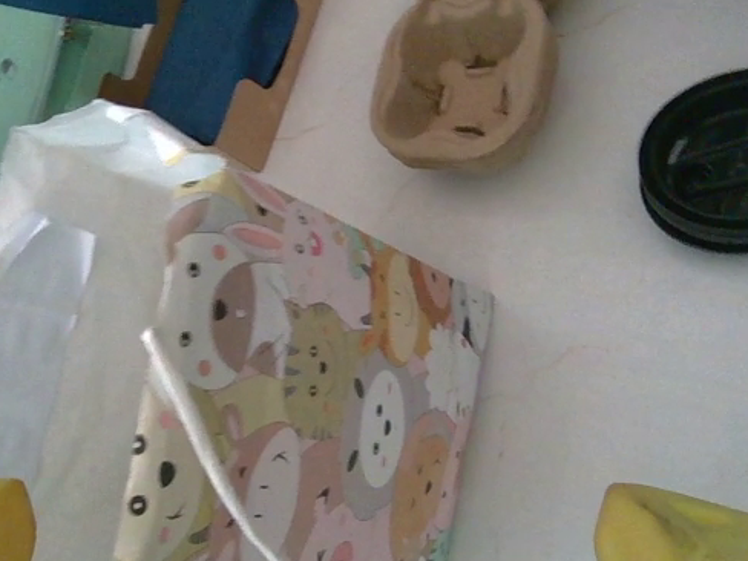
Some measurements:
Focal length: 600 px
Q1. Along the gripper's pointing direction, how far is the fingertip plane from the brown pulp cup carrier near (471, 57) (mm)? Digits only.
A1. 350

Q2. Aligning with the black lid near (719, 149). Lateral correction? Vertical correction (mm)?
A2. right by 208, up by 1

Q3. Determine if the brown pulp cup carrier near (471, 57) is positioned left of the end effector. Return a boolean.
A3. false

Q4. Tool tip moves 600 millimetres along its heading. Still short of the black lid near (719, 149) afterwards? Return a boolean.
A4. false

Q5. wrist cam says up or down from the tool axis for the brown pulp cup carrier near (471, 57)?
A5. up

